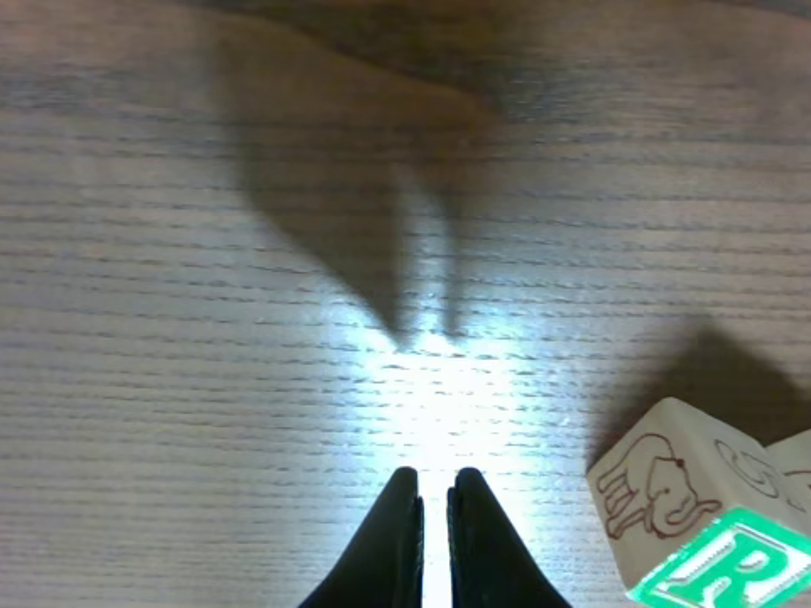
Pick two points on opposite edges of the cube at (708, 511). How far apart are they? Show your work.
Real size ≈ 3.8 cm
Edge pixels: (622, 577), (769, 466)
Size in the image = √((769 − 622)² + (577 − 466)²) = 184 px
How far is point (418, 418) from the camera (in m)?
0.12
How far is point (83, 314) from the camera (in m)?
0.10
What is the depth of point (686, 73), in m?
0.09
